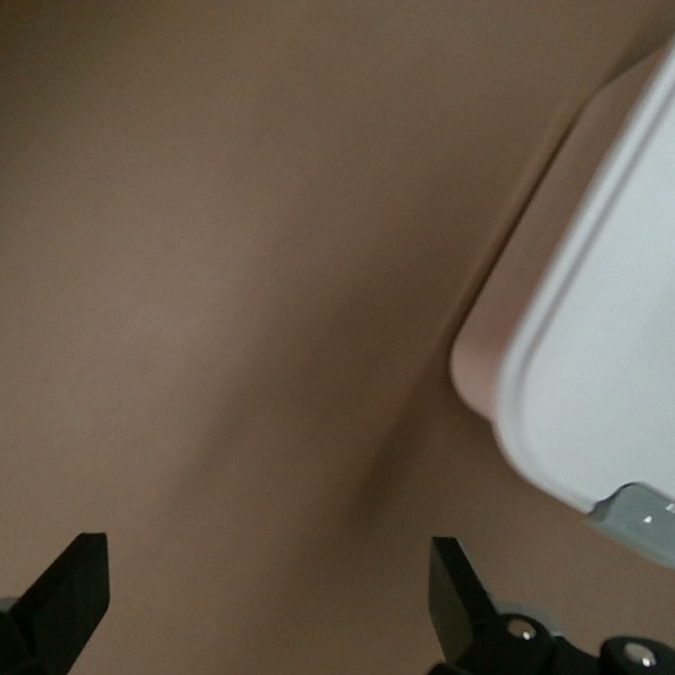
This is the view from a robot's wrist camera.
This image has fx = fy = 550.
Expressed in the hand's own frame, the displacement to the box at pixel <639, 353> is 0.187 m to the right, 0.046 m up and 0.127 m forward.
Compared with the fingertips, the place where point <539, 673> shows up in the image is lower.
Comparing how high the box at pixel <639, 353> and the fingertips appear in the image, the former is higher.
